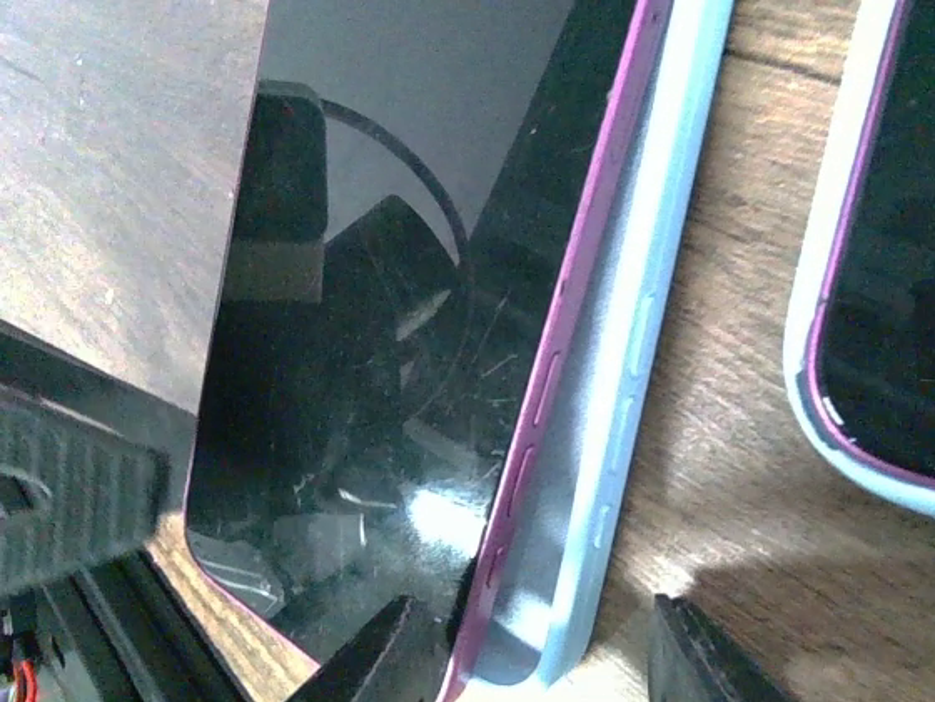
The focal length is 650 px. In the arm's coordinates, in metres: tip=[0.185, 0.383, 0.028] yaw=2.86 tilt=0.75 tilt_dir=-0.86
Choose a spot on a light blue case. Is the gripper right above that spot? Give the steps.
Light blue case: at (558, 559)
Spot straight below the gripper: (559, 627)
Gap right in the picture ~ 0.000 m
Gap up in the picture ~ 0.011 m
Picture right, in the arm's axes = (cos(yaw), sin(yaw)) = (cos(2.86), sin(2.86)) = (-0.961, 0.278)
Picture up, in the arm's axes = (-sin(yaw), cos(yaw)) = (-0.278, -0.961)
Move = gap right * picture right + gap up * picture up = 0.000 * (-0.961, 0.278) + 0.011 * (-0.278, -0.961) = (-0.003, -0.011) m
Goal = tip + move = (0.185, 0.383) + (-0.003, -0.011) = (0.182, 0.372) m
Length of the move = sqrt((-0.003)**2 + (-0.011)**2) = 0.011 m
Lined up (within 0.02 m)? 0.011 < 0.02, so yes
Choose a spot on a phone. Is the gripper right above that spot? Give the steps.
Phone: at (398, 310)
Spot straight below the gripper: (559, 627)
Gap right in the picture ~ -0.021 m
Gap up in the picture ~ 0.048 m
Picture right, in the arm's axes = (cos(yaw), sin(yaw)) = (cos(2.86), sin(2.86)) = (-0.961, 0.278)
Picture up, in the arm's axes = (-sin(yaw), cos(yaw)) = (-0.278, -0.961)
Move = gap right * picture right + gap up * picture up = -0.021 * (-0.961, 0.278) + 0.048 * (-0.278, -0.961) = (0.007, -0.052) m
Goal = tip + move = (0.185, 0.383) + (0.007, -0.052) = (0.192, 0.331) m
Length of the move = sqrt(0.007**2 + (-0.052)**2) = 0.052 m
Lined up (within 0.02 m)? 0.052 >= 0.02, so no
